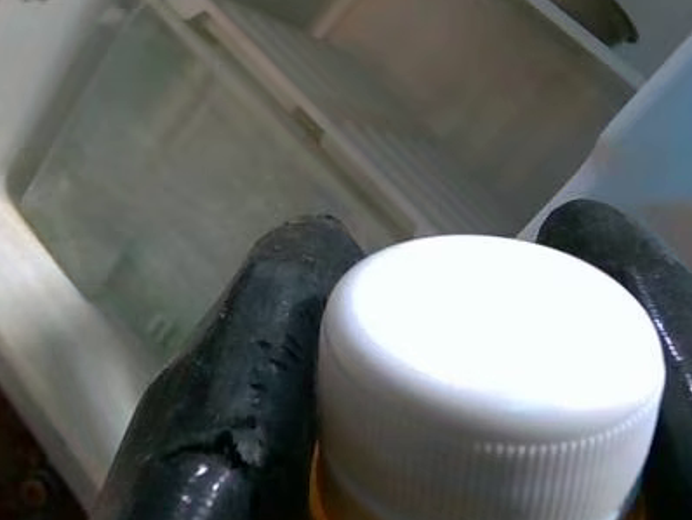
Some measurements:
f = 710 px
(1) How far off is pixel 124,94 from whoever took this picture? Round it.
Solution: 57 centimetres
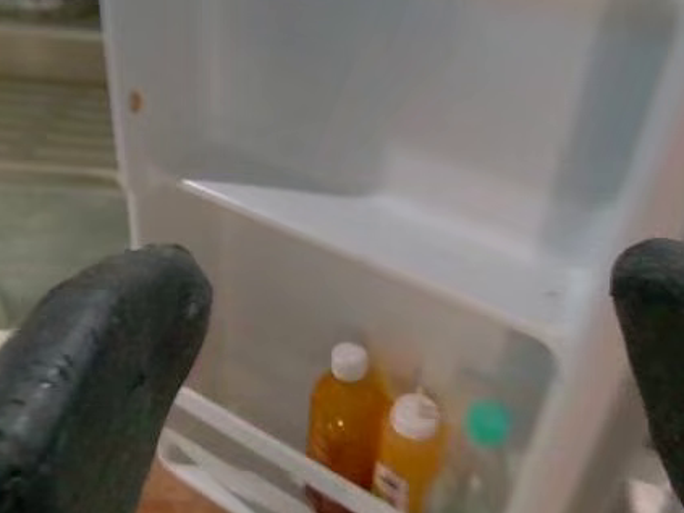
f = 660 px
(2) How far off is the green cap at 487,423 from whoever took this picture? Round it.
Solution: 48 centimetres
